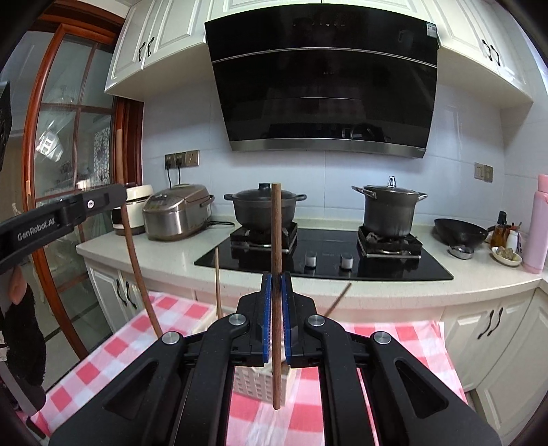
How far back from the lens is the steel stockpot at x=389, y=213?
61 centimeters
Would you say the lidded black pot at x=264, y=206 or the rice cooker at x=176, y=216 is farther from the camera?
the rice cooker
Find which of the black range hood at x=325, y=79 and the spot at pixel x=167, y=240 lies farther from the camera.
the spot at pixel x=167, y=240
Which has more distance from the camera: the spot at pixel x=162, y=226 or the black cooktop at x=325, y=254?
the spot at pixel x=162, y=226
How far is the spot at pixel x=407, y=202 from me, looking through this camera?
58 centimeters
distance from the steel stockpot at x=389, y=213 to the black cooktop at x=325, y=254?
25 centimeters
